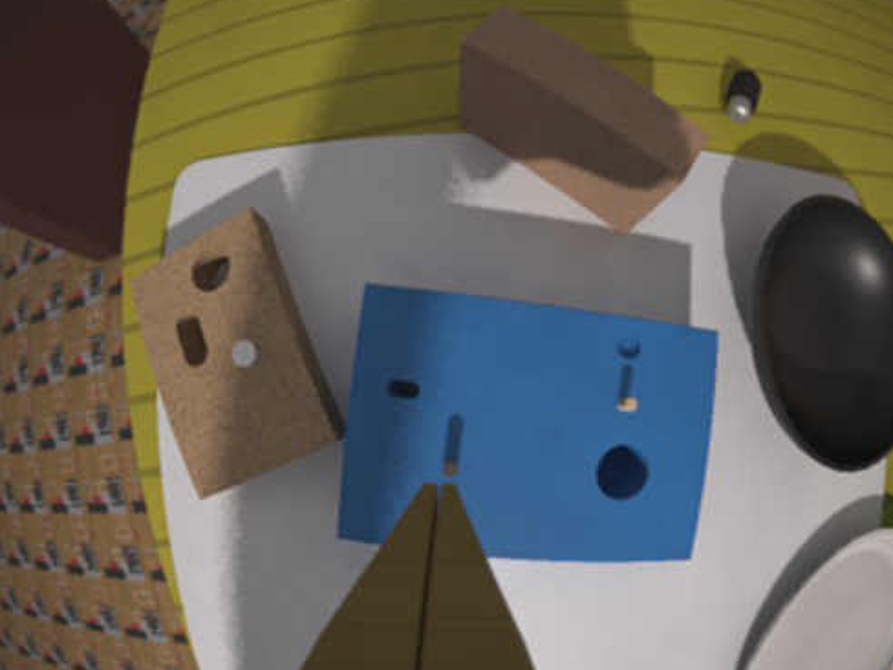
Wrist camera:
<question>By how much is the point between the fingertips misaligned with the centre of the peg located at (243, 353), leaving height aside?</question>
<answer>8.7cm.</answer>
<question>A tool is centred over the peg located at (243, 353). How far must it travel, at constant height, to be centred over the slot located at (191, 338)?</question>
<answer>3.2cm.</answer>
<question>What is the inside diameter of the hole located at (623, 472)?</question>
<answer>2.2cm.</answer>
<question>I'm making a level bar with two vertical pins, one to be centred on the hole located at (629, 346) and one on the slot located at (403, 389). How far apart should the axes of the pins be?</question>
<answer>8.4cm.</answer>
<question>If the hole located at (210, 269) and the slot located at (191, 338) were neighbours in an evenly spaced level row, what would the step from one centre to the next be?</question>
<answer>3.1cm.</answer>
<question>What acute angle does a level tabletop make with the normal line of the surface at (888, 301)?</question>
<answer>34°.</answer>
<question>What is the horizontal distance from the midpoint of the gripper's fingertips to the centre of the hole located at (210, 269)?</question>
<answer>12.6cm.</answer>
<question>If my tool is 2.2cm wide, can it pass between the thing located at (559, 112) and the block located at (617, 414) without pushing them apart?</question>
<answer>Yes.</answer>
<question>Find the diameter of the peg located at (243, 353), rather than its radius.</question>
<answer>1.0cm.</answer>
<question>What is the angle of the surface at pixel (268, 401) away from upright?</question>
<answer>90°.</answer>
